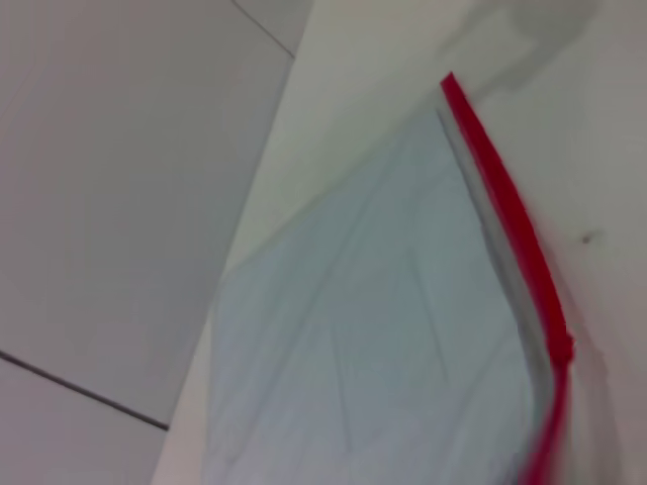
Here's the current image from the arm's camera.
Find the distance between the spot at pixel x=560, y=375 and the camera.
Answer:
approximately 0.221 metres
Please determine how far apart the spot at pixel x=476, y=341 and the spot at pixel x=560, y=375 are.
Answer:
approximately 0.043 metres
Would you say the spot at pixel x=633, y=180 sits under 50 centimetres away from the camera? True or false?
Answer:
true
